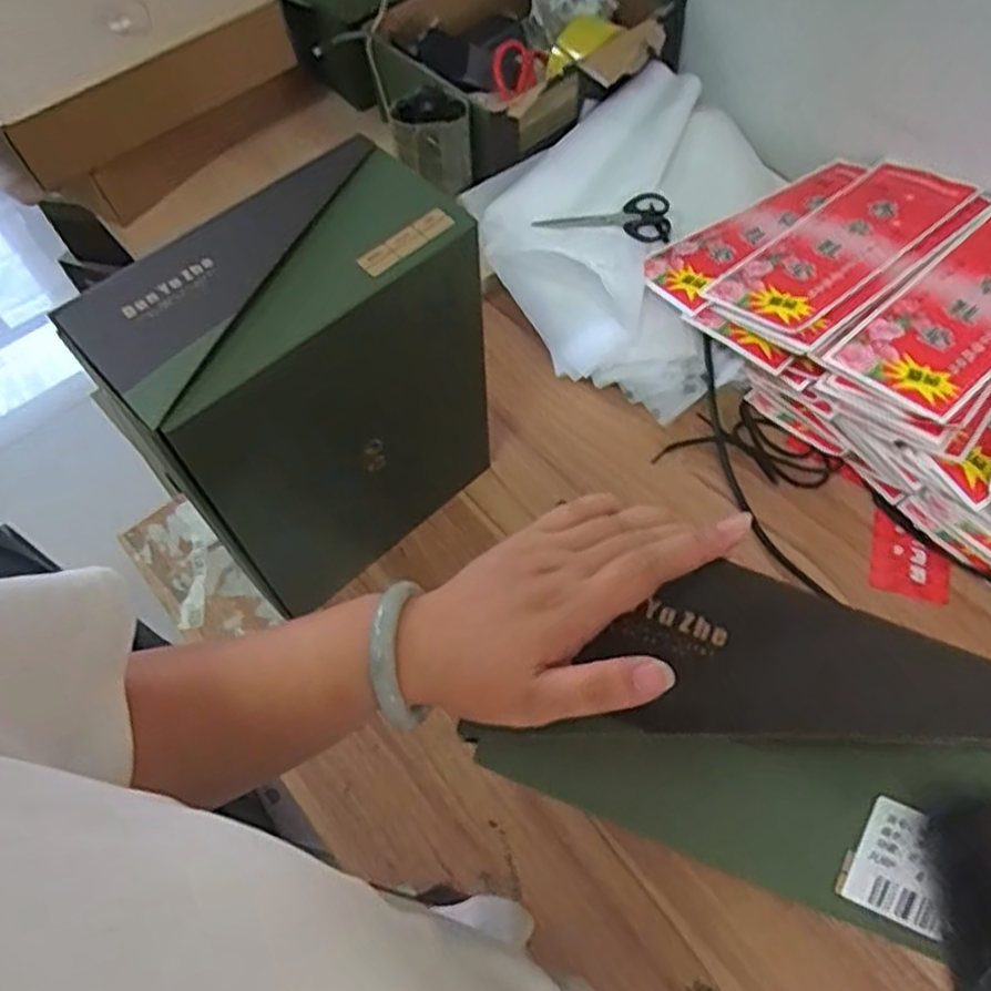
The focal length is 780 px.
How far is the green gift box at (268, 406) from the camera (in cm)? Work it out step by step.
Opposite edges: (161, 465), (476, 223)
Actual size: about 32.0 cm
Size in the image = sqrt((476 - 161)^2 + (465 - 223)^2) = 397 px
Distance from the camera = focal length * actual size / size in the image = 780 * 32.0 / 397 = 62.9 cm
